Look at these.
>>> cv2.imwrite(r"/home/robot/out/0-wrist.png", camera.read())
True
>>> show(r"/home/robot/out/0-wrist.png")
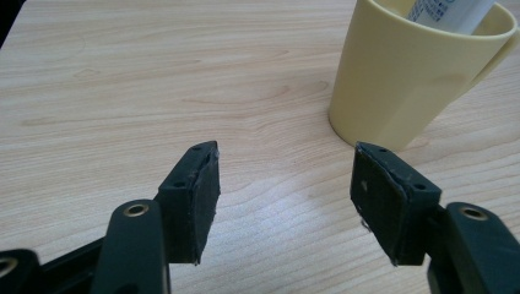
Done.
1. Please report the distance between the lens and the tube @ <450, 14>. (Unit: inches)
5.0 inches
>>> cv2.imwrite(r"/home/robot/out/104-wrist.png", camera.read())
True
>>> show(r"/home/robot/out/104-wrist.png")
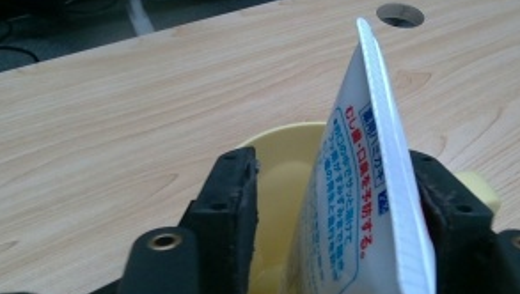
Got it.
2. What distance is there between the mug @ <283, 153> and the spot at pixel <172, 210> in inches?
4.5 inches
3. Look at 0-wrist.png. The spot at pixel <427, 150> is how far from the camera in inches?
8.6 inches
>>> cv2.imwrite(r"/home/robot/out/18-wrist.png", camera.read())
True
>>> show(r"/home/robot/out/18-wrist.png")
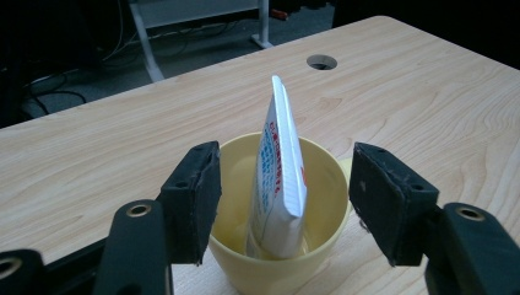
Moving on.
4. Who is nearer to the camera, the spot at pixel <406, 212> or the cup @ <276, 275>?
the spot at pixel <406, 212>
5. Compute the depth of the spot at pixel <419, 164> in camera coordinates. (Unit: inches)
11.3 inches
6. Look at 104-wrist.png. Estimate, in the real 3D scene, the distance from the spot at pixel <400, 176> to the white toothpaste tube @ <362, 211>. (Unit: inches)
0.3 inches
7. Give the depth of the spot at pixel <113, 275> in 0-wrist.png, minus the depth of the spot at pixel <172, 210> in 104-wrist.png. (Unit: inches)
-7.6 inches
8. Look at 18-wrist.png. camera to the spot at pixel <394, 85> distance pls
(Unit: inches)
15.3 inches
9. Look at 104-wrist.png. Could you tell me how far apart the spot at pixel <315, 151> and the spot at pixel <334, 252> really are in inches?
3.8 inches
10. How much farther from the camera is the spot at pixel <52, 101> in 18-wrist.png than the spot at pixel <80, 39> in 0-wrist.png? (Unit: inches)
43.2 inches
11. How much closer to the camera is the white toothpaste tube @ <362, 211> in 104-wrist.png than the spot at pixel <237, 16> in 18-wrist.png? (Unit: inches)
74.4 inches
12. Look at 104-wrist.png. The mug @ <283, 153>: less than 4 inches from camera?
nope
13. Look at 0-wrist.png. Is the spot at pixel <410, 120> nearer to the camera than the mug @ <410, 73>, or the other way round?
the mug @ <410, 73>
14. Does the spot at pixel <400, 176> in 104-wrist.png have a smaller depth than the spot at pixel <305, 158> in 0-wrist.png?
yep
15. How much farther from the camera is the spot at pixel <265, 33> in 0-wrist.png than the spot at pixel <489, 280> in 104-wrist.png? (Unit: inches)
9.8 inches
